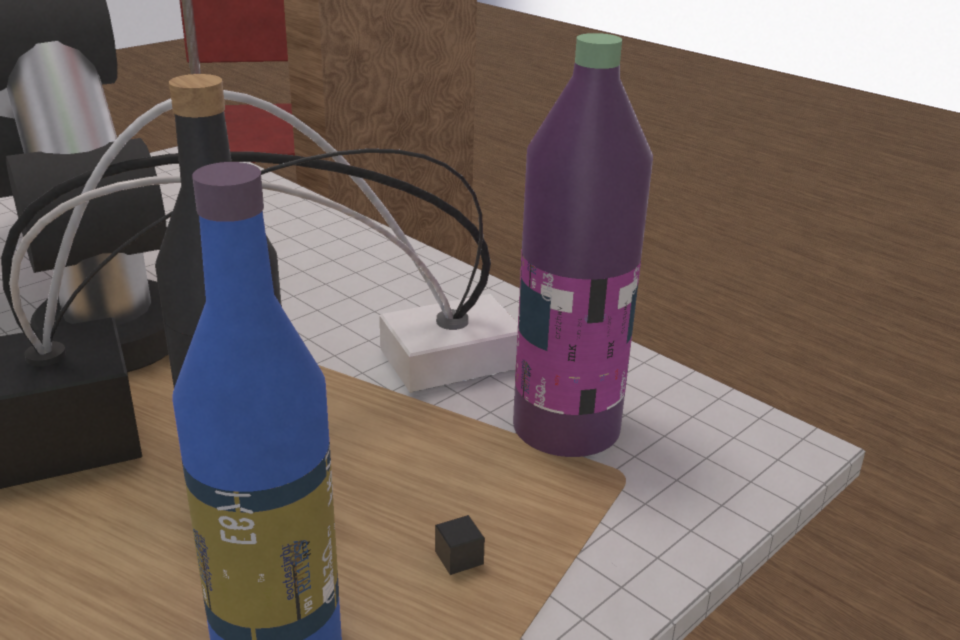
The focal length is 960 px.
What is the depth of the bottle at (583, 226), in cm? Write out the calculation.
Physical size ≈ 31.5 cm
Edge pixels: (562, 455), (601, 34)
Apparent size = √((601 − 562)² + (455 − 34)²) = 423 px
Distance = focal length × physical size ÷ apparent size = 960 × 31.5 ÷ 423 = 71.5 cm
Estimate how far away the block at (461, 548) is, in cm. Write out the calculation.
Physical size ≈ 3.3 cm
Edge pixels: (451, 520), (468, 568)
Apparent size = √((468 − 451)² + (568 − 520)²) = 51 px
Distance = focal length × physical size ÷ apparent size = 960 × 3.3 ÷ 51 = 62.1 cm
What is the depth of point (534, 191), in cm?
66.7
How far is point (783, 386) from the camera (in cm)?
240.1
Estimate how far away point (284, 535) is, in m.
0.494
